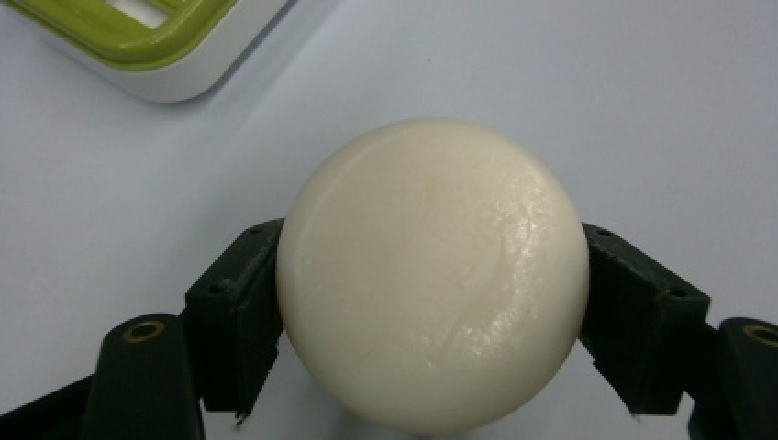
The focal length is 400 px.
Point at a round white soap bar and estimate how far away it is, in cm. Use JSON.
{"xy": [433, 255], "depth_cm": 7.2}
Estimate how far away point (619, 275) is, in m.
0.076
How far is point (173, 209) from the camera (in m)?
0.145
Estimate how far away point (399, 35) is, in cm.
17.3
